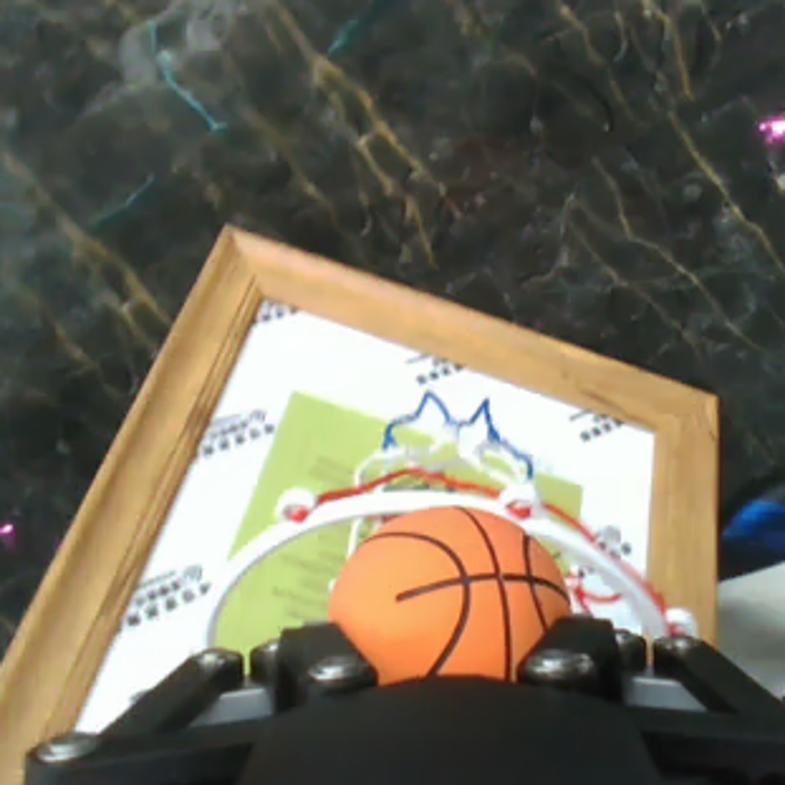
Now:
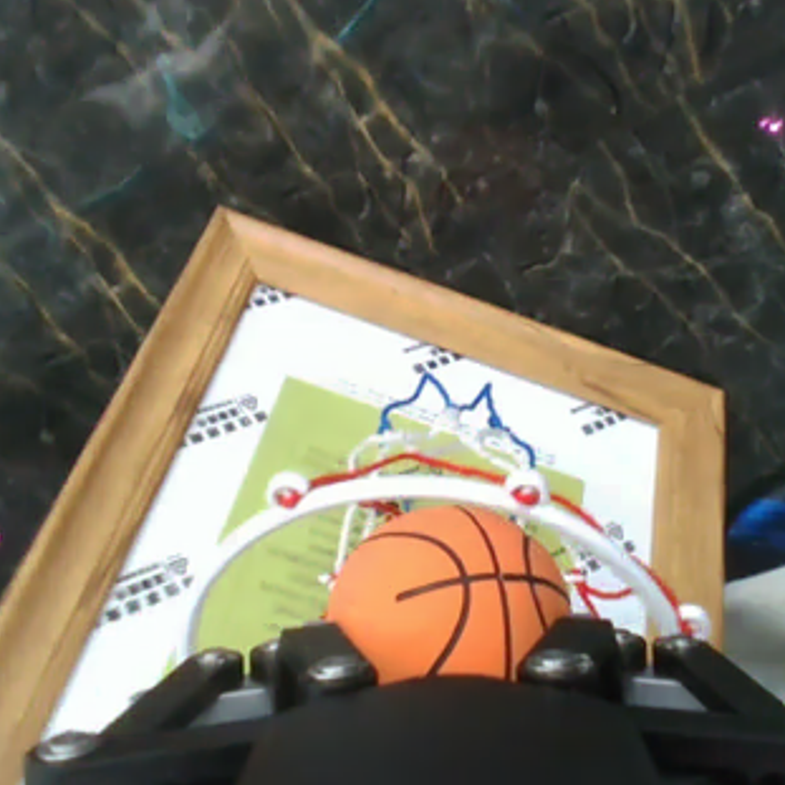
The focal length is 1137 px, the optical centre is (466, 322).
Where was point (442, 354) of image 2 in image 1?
[444, 365]
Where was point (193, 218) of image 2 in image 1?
[200, 236]
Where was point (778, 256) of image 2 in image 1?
[768, 266]
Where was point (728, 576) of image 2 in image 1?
[722, 576]
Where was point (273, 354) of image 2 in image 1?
[281, 369]
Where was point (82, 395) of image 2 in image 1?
[97, 407]
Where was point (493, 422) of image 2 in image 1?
[491, 436]
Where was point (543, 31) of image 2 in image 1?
[537, 51]
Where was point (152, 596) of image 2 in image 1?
[170, 603]
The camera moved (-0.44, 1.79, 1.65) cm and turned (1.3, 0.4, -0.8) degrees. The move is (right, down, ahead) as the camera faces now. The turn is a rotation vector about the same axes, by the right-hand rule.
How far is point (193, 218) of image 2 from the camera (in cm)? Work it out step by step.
Same point in image 1: (200, 236)
Lens distortion: small
Corrected for the turn = (200, 236) rotated by (-1.3, -0.4, 0.8) degrees = (193, 258)
Parallax in y = 258 − 218 = 40 px
Pixels from centre = 258 − 322 = -64 px
Depth = (focal length × move down − pixels from centre × move ahead) / parallax = (1137 × 1.79 − (-64) × 1.65) / 40 = (2035.23 − (-105.6)) / 40 = 2140.83 / 40 = 53.5 cm
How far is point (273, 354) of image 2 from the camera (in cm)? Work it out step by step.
Same point in image 1: (281, 369)
Lens distortion: small
Corrected for the turn = (281, 369) rotated by (-1.3, -0.4, 0.8) degrees = (272, 392)
Parallax in y = 392 − 354 = 38 px
Pixels from centre = 392 − 322 = 70 px
Depth = (focal length × move down − pixels from centre × move ahead) / parallax = (1137 × 1.79 − 70 × 1.65) / 38 = (2035.23 − 115.5) / 38 = 1919.73 / 38 = 50.5 cm
